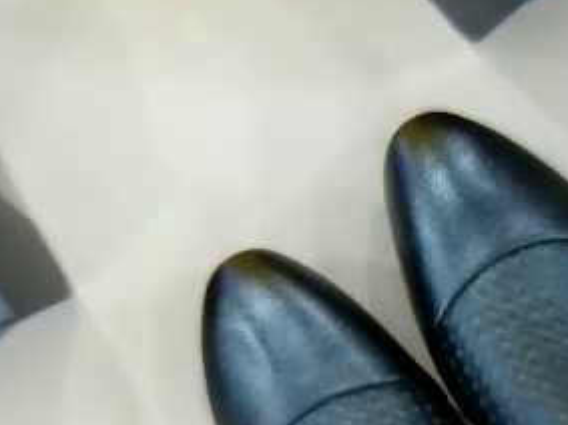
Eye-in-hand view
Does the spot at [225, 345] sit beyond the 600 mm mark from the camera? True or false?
False.
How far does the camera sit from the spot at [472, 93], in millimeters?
It's about 285 mm away.
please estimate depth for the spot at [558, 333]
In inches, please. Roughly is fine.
Depth: 8 in.
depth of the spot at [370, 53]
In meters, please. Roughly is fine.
I'd say 0.30 m.
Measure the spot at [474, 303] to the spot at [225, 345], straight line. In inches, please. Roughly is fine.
approx 3 in
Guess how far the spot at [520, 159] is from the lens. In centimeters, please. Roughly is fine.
I'd estimate 24 cm.
